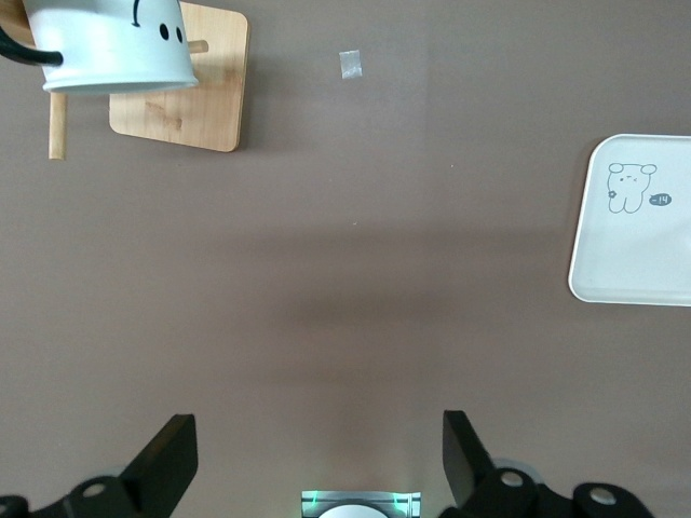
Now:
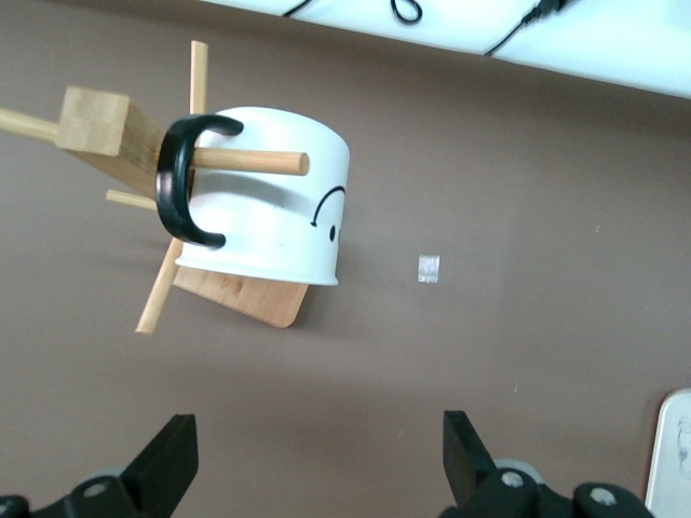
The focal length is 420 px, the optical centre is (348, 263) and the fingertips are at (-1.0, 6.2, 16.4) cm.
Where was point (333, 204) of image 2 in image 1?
[153, 1]
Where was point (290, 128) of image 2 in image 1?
out of view
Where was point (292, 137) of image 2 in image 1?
out of view
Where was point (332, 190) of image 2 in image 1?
out of view
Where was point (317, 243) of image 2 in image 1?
[149, 43]
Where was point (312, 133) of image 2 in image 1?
out of view
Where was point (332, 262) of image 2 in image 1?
[177, 61]
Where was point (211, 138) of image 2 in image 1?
out of view
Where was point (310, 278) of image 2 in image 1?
[152, 76]
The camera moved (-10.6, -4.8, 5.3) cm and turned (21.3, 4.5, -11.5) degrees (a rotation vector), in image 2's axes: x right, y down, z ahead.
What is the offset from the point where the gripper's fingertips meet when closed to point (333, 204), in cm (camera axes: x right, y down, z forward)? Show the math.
Match in image 1: (153, 1)
Lens distortion: small
Without the rotation = (153, 1) rotated by (-21.3, -4.5, 11.5) degrees = (181, 148)
Disparity in x = 181 − 333 = -152 px
Pixels from centre = 181 − 348 = -167 px
Depth = (focal length × move right − pixels from centre × move ahead) / disparity = (420 × (-10.6) − (-167) × 5.3) / (-152) = (-4452 − (-885.1)) / (-152) = -3566.9 / (-152) = 23.5 cm
Right of the camera = (x − centre x) × depth / focal length = (333 − 348) × 23.5 / 420 = -0.8 cm
Down from the camera = (y − centre y) × depth / focal length = (204 − 263) × 23.5 / 420 = -3.3 cm
From the fingertips = (right, down, depth) − fingertips = (-0.8, -3.3, 23.5) − (-1.0, 6.2, 16.4) = (0.2, -9.5, 7.1) cm
If I closed now, would that point be between the fingertips? no
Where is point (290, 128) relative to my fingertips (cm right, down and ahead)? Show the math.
Match in image 1: out of view, so can't triangulate
Depth by eye ≈ 21.6 cm
Right of the camera = (x − centre x) × depth / focal length = (290 − 348) × 21.6 / 420 = -3.0 cm
Down from the camera = (y − centre y) × depth / focal length = (128 − 263) × 21.6 / 420 = -6.9 cm
From the fingertips = (right, down, depth) − fingertips = (-3.0, -6.9, 21.6) − (-1.0, 6.2, 16.4) = (-2.0, -13.1, 5.2) cm
If I closed now, would that point be between the fingertips? no
